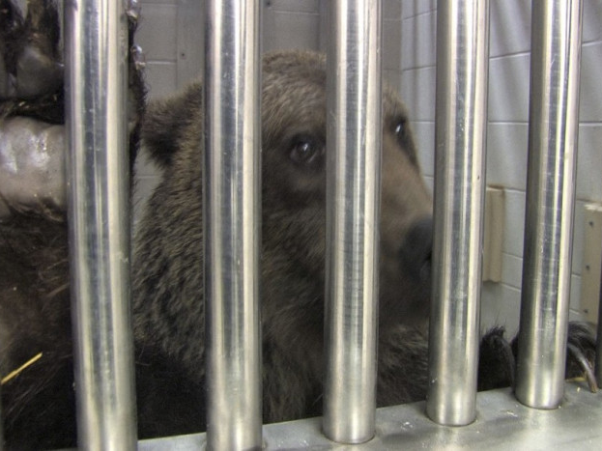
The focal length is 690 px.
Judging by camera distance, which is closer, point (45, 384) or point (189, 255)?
point (45, 384)

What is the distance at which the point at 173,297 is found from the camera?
1447 mm

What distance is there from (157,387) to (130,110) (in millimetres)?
593

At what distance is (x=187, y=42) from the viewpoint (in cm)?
282

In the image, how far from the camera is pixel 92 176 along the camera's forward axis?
664 mm

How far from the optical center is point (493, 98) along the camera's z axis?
2362mm

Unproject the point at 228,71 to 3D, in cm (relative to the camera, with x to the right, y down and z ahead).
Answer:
(-7, -15, 69)

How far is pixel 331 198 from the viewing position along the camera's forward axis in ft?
2.49

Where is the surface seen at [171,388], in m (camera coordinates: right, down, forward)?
(-0.24, 0.30, 1.28)

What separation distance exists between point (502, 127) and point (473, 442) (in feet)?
5.71

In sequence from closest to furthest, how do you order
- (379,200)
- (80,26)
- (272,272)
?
(80,26)
(379,200)
(272,272)

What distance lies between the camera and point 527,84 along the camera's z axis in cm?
214

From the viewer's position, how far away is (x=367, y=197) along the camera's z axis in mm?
748

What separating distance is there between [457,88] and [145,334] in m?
0.88

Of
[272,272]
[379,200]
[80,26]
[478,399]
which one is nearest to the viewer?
[80,26]

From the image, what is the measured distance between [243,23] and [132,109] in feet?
0.88

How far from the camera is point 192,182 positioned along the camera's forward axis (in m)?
1.51

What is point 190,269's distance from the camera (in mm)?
1458

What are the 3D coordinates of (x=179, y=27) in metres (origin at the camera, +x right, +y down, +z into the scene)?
(-0.49, -0.80, 2.80)

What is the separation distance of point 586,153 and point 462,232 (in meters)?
1.23

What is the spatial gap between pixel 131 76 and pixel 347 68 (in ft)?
1.00

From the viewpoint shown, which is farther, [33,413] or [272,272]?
[272,272]

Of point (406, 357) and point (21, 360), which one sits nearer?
point (21, 360)
